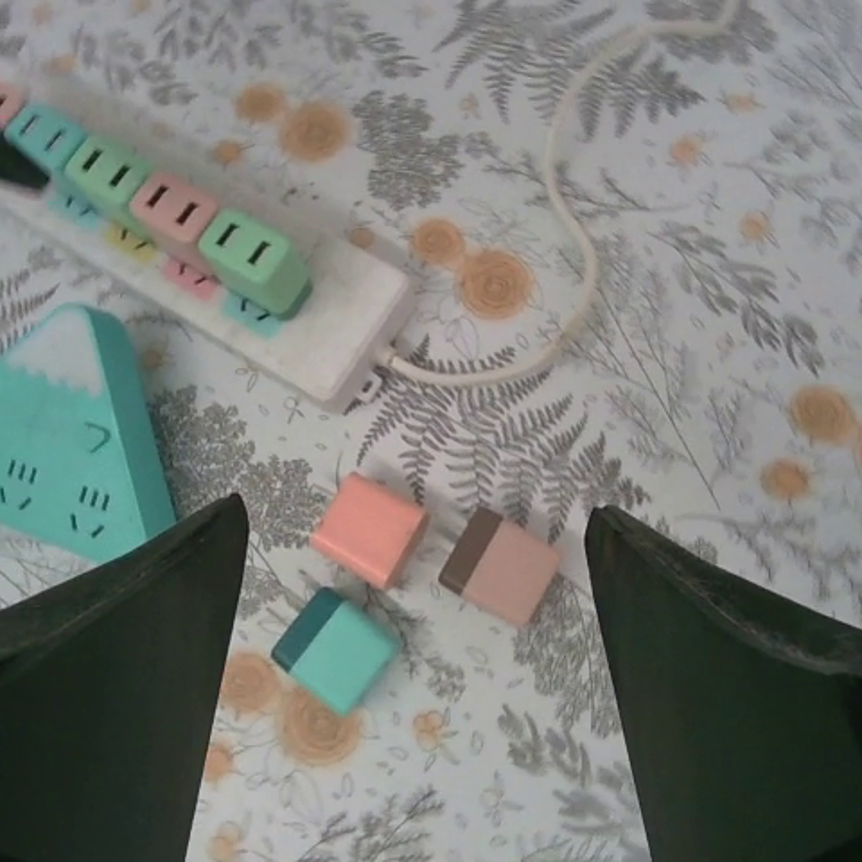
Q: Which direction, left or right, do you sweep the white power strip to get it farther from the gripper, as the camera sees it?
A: left
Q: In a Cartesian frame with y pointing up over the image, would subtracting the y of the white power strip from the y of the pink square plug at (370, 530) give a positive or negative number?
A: negative
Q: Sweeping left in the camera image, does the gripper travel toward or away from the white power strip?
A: toward
